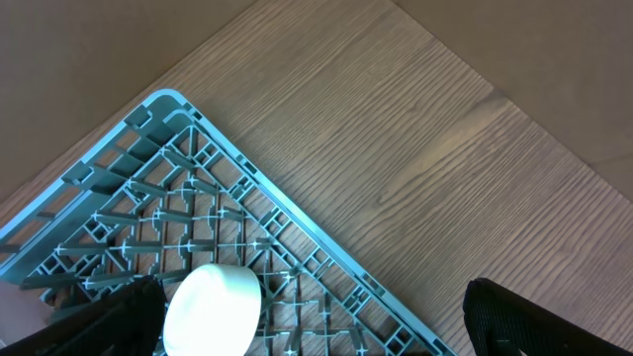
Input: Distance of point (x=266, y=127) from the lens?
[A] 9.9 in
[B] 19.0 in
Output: [B] 19.0 in
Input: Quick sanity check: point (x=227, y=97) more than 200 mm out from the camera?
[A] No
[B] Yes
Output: [B] Yes
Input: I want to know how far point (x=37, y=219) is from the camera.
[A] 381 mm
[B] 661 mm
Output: [A] 381 mm
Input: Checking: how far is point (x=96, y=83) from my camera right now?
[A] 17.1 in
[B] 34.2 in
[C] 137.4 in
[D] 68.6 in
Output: [A] 17.1 in
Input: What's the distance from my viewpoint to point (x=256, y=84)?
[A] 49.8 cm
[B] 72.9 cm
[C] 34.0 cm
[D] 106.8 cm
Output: [A] 49.8 cm
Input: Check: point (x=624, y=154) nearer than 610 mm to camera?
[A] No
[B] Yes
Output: [B] Yes
